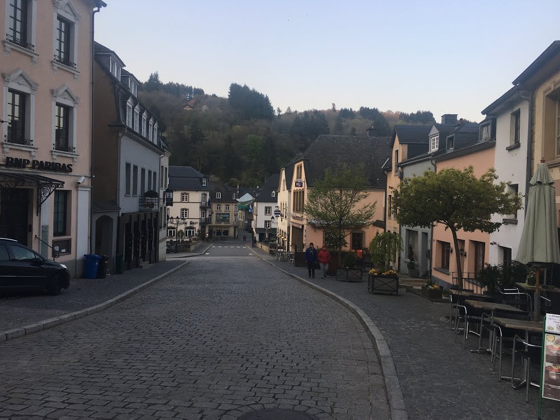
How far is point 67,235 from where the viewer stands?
19271 mm

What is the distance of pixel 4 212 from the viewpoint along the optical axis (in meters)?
16.1

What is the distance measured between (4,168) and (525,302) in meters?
14.7

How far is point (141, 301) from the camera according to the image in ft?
48.4

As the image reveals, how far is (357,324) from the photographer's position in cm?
1164

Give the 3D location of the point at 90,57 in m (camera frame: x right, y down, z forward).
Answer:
(-7.49, -6.05, 20.22)

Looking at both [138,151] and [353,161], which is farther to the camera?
[353,161]

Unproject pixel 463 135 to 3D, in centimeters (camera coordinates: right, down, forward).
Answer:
(785, -320, 2178)

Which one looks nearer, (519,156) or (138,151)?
(519,156)

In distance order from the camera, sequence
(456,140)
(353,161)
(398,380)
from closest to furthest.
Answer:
1. (398,380)
2. (456,140)
3. (353,161)

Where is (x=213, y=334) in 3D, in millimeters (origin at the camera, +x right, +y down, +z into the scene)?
(-1282, 2412, 9906)

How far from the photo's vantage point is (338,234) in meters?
29.0

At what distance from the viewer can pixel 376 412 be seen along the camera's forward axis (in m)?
5.80

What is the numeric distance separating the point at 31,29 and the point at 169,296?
9797 millimetres

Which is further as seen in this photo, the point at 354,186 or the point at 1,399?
the point at 354,186

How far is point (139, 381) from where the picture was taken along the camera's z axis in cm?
667

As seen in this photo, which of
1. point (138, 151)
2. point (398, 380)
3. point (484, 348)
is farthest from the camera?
point (138, 151)

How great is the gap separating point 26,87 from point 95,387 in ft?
43.6

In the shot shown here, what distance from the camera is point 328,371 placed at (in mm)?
7440

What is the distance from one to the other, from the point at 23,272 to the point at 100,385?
7.83 metres

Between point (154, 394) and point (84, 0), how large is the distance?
18016 millimetres

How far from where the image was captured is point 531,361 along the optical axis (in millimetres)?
6705

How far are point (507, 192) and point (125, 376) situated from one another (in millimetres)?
11412
